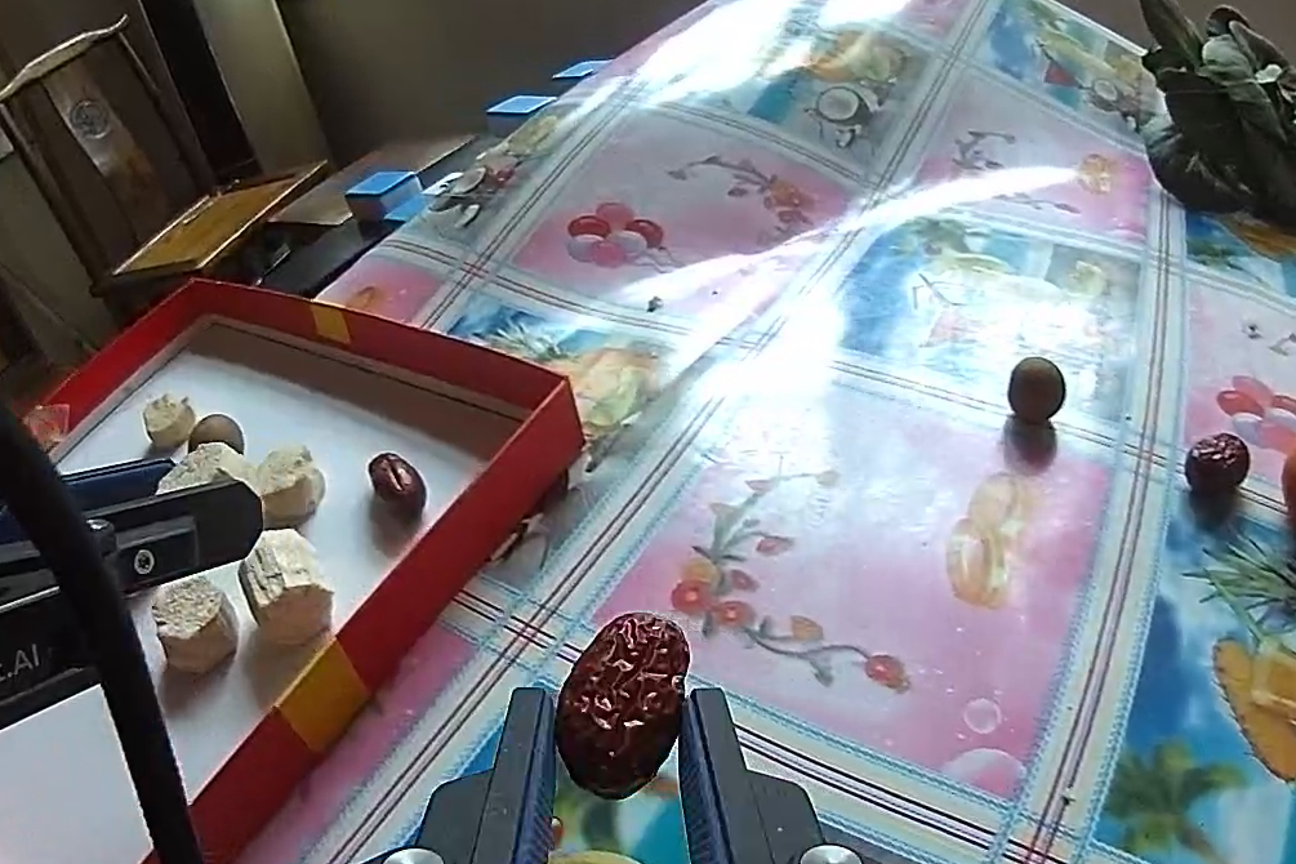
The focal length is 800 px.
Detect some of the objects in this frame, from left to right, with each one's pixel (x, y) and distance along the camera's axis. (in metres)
beige dried chunk: [196, 624]; 0.224 m
brown round nut: [223, 428]; 0.290 m
beige dried chunk: [288, 592]; 0.220 m
blue box: [377, 197]; 0.432 m
brown round nut: [395, 481]; 0.256 m
brown round nut: [1036, 388]; 0.234 m
brown round nut: [1215, 466]; 0.195 m

